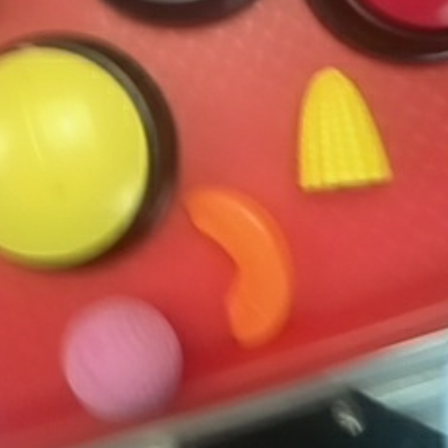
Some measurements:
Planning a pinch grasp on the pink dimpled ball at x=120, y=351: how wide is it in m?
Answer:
0.041
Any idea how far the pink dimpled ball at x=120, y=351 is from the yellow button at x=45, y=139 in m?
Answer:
0.077
